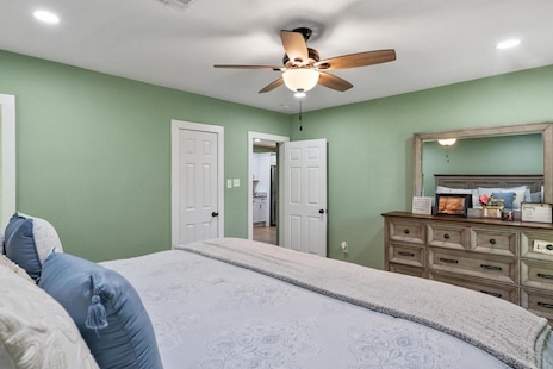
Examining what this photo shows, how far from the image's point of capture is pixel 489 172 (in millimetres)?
3609

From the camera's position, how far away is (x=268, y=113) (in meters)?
4.89

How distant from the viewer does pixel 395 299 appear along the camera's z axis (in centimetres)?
153

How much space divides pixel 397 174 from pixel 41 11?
391 centimetres

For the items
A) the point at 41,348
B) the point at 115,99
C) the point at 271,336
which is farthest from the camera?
the point at 115,99

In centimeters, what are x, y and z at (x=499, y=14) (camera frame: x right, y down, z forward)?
(145, -112, 222)

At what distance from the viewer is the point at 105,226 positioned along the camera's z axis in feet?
10.3

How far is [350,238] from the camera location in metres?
4.59

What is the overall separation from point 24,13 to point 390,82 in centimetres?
336

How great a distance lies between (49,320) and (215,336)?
29.1 inches

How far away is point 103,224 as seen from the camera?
3111 millimetres

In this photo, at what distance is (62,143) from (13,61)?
0.76 metres

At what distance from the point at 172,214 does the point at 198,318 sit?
2.53m

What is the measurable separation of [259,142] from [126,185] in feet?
7.51

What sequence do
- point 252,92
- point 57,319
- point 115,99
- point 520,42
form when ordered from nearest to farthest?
point 57,319 → point 520,42 → point 115,99 → point 252,92

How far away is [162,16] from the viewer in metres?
2.07

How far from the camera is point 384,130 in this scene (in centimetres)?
430

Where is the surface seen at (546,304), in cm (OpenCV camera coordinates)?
(229, 102, 297)

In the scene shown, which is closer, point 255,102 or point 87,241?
point 87,241

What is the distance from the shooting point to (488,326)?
1.32m

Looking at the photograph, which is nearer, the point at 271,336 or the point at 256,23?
the point at 271,336

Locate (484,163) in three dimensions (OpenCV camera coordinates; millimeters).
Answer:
(2211, -229, 3641)

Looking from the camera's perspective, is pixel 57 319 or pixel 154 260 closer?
pixel 57 319
